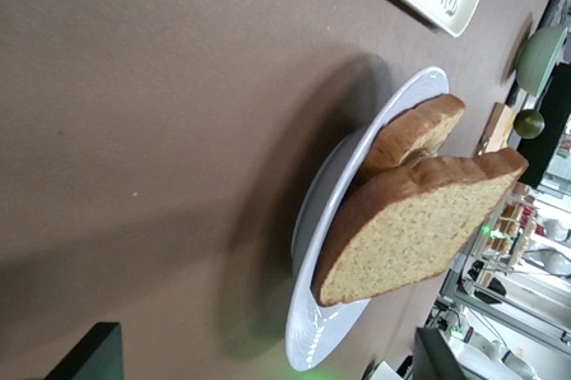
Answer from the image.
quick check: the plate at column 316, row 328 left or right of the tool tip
right
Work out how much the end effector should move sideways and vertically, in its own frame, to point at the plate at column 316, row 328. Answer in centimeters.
right 2.1; down 6.0
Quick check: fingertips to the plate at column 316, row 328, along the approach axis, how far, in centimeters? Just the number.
15.8
